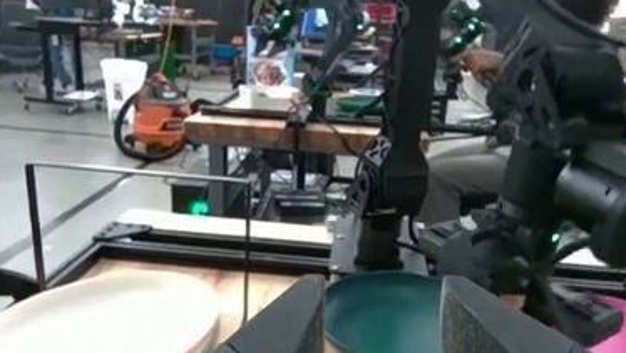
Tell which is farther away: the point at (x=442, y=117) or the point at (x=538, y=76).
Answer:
point at (x=442, y=117)
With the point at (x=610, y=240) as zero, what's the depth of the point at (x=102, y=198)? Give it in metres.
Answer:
2.982
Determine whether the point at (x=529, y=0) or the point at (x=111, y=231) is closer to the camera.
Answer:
point at (x=529, y=0)
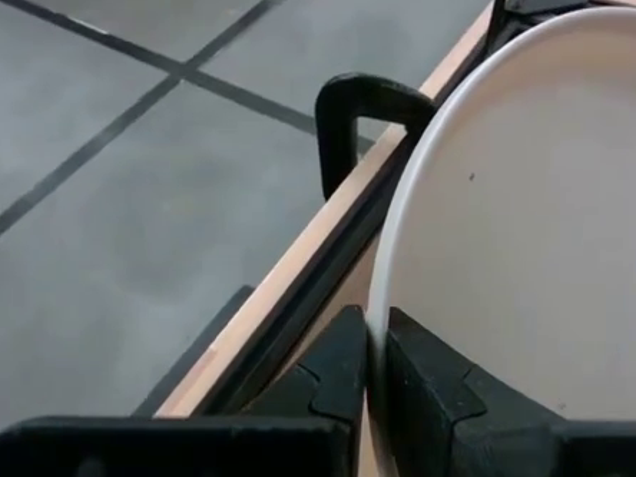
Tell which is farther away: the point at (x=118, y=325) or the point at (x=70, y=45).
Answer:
point at (x=70, y=45)
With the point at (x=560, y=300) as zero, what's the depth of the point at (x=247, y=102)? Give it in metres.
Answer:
1.562
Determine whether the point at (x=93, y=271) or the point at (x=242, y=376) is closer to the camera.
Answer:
point at (x=242, y=376)
